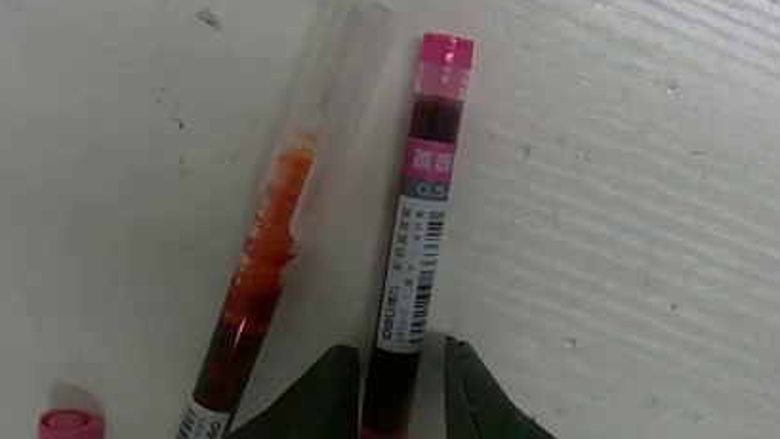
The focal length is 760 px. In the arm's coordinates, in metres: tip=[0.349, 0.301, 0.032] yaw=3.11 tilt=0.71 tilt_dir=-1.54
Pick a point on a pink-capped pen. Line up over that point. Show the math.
Pink-capped pen: at (407, 277)
Spot straight below the gripper: (400, 358)
Gap right in the image ≈ 0.001 m
Gap up in the image ≈ 0.017 m
Image right, in the arm's axes = (cos(yaw), sin(yaw)) = (cos(3.11), sin(3.11)) = (-1.000, 0.032)
Image up, in the arm's axes = (-sin(yaw), cos(yaw)) = (-0.032, -1.000)
Move = gap right × image right + gap up × image up = 0.001 × (-1.000, 0.032) + 0.017 × (-0.032, -1.000) = (-0.002, -0.017) m
Target = tip + move = (0.349, 0.301) + (-0.002, -0.017) = (0.347, 0.284) m
Distance to move = √((-0.002)² + (-0.017)²) = 0.017 m
Lined up before the move (within 0.02 m)? 0.017 < 0.02, so yes
